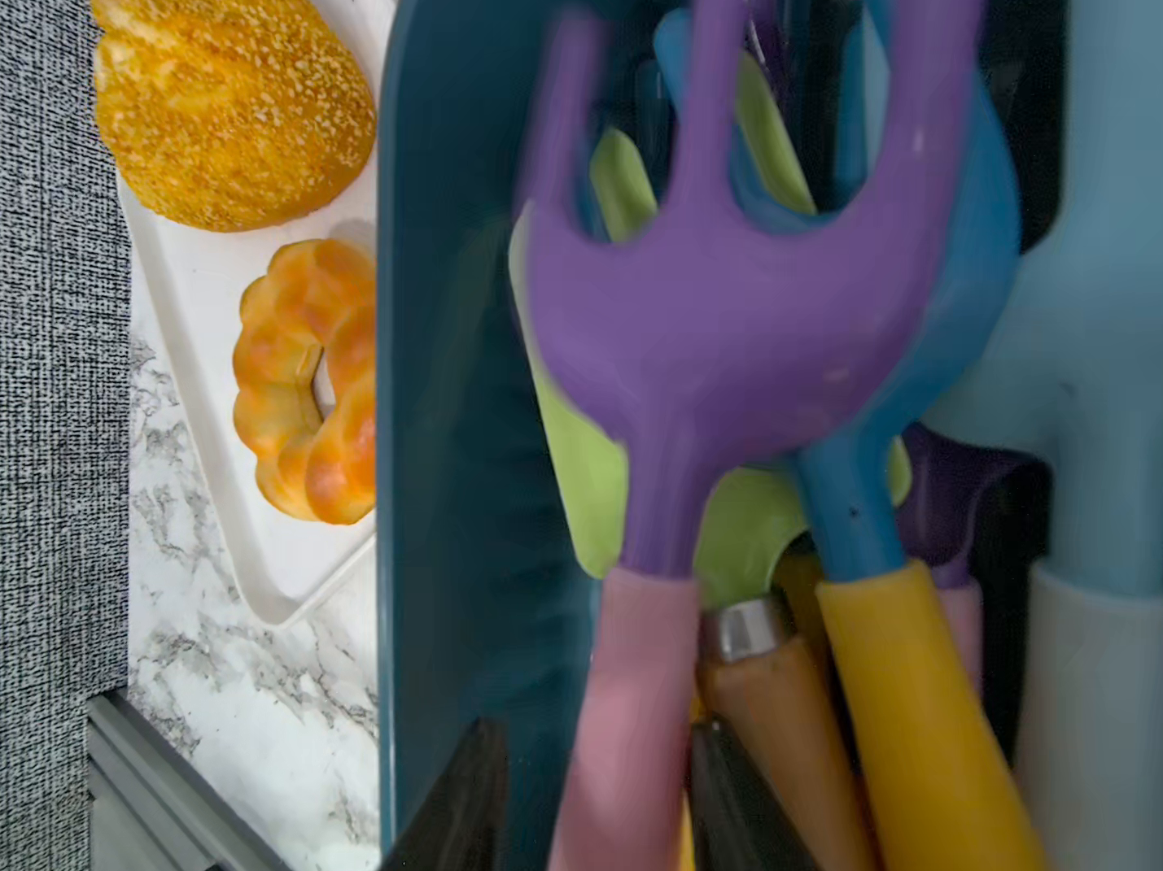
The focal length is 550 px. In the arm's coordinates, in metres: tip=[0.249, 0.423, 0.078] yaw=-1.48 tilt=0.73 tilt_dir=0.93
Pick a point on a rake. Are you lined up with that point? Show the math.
Rake: pixel (720, 332)
Where the gripper would land if it went straight down: (597, 752)
Error right in the picture ~ 0.023 m
Error up in the picture ~ 0.066 m
Picture right, in the arm's axes = (cos(yaw), sin(yaw)) = (cos(-1.48), sin(-1.48)) = (0.091, -0.996)
Picture up, in the arm's axes = (-sin(yaw), cos(yaw)) = (0.996, 0.091)
Move = error right * picture right + error up * picture up = 0.023 * (0.091, -0.996) + 0.066 * (0.996, 0.091) = (0.068, -0.017) m
Goal = tip + move = (0.249, 0.423) + (0.068, -0.017) = (0.317, 0.406) m
Length of the move = sqrt(0.068**2 + (-0.017)**2) = 0.070 m
Lined up (within 0.02 m)? 0.070 >= 0.02, so no
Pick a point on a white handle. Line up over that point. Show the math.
White handle: pixel (1108, 733)
Where the gripper would land if it went straight down: (597, 752)
Error right in the picture ~ 0.069 m
Error up in the picture ~ 0.013 m
Picture right, in the arm's axes = (cos(yaw), sin(yaw)) = (cos(-1.48), sin(-1.48)) = (0.091, -0.996)
Picture up, in the arm's axes = (-sin(yaw), cos(yaw)) = (0.996, 0.091)
Move = error right * picture right + error up * picture up = 0.069 * (0.091, -0.996) + 0.013 * (0.996, 0.091) = (0.019, -0.068) m
Goal = tip + move = (0.249, 0.423) + (0.019, -0.068) = (0.268, 0.355) m
Length of the move = sqrt(0.019**2 + (-0.068)**2) = 0.071 m
Lined up to begin with (within 0.02 m)? 0.071 >= 0.02, so no
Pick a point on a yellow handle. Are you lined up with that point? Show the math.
Yellow handle: pixel (928, 722)
Where the gripper would land if it went straight down: (597, 752)
Error right in the picture ~ 0.048 m
Error up in the picture ~ 0.014 m
Picture right, in the arm's axes = (cos(yaw), sin(yaw)) = (cos(-1.48), sin(-1.48)) = (0.091, -0.996)
Picture up, in the arm's axes = (-sin(yaw), cos(yaw)) = (0.996, 0.091)
Move = error right * picture right + error up * picture up = 0.048 * (0.091, -0.996) + 0.014 * (0.996, 0.091) = (0.018, -0.047) m
Goal = tip + move = (0.249, 0.423) + (0.018, -0.047) = (0.267, 0.376) m
Length of the move = sqrt(0.018**2 + (-0.047)**2) = 0.050 m
Lined up (within 0.02 m)? 0.050 >= 0.02, so no
